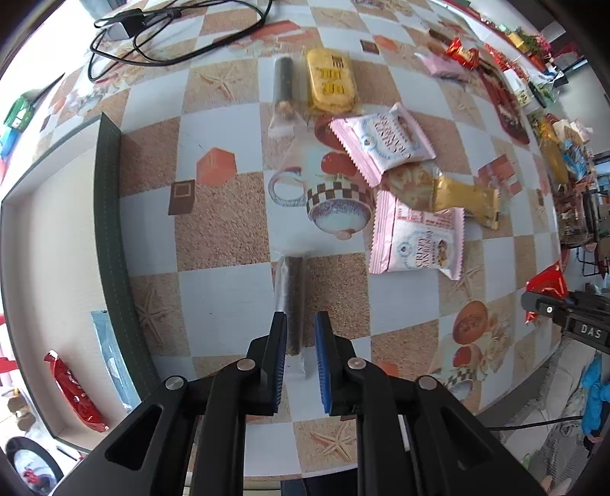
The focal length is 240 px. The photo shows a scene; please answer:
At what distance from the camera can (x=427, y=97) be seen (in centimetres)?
16.0

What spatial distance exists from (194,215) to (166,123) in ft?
0.272

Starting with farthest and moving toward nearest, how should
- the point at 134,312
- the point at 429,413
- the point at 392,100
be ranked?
the point at 392,100 > the point at 134,312 > the point at 429,413

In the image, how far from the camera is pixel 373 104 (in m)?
0.151

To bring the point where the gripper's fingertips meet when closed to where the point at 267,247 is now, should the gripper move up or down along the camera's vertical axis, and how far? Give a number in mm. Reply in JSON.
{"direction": "up", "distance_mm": 42}

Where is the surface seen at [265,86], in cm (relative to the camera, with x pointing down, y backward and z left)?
(-13.4, -14.3, 2.7)

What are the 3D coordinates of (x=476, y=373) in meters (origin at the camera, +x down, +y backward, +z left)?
(0.110, -0.161, -0.172)

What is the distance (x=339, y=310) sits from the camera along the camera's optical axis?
142mm

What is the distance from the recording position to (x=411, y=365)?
152 millimetres

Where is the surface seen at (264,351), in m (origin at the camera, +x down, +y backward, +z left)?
(0.033, -0.081, 0.013)

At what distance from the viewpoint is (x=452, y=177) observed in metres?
0.159

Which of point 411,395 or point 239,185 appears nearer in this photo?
point 411,395

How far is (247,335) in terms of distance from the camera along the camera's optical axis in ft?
0.457

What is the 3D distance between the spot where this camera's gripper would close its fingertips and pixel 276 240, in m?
0.049

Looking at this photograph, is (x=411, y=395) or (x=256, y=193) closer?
(x=411, y=395)

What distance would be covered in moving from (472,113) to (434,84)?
55 mm

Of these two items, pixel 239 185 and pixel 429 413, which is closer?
pixel 429 413

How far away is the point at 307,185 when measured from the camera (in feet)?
0.447

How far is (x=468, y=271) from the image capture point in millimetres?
159

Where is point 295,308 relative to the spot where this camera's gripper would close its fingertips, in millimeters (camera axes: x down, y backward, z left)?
(-7, -3, 3)

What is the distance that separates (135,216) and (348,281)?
0.151 metres

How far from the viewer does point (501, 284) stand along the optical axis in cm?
16.5

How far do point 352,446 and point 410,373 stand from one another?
79 millimetres

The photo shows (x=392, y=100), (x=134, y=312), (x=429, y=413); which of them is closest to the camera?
(x=429, y=413)

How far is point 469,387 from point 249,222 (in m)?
0.245

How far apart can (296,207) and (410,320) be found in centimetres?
11.1

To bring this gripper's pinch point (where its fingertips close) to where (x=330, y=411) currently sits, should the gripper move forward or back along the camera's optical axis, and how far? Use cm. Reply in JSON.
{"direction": "back", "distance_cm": 7.0}
